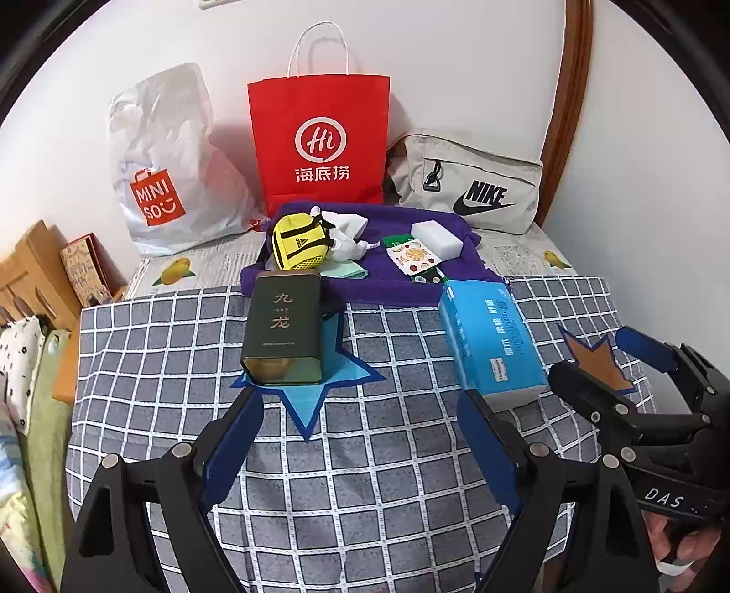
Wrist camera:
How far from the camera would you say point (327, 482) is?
That's 23.1 centimeters.
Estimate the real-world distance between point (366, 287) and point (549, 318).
I'd say 29.7 centimeters.
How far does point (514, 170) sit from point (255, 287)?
~54.2 centimeters
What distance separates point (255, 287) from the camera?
30.4 centimeters from the camera.
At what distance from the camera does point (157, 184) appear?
30.3 centimeters, roughly.
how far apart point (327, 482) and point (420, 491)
Looks like 9.0 centimeters.
